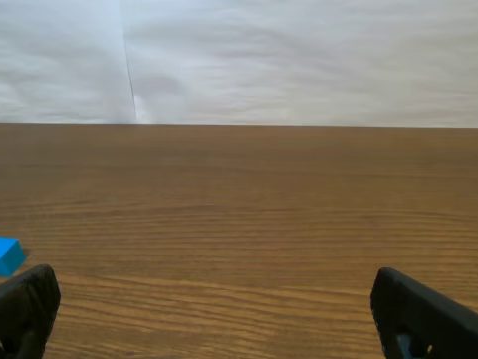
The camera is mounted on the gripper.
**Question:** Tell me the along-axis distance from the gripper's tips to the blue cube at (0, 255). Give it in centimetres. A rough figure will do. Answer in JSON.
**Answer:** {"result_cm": 17}

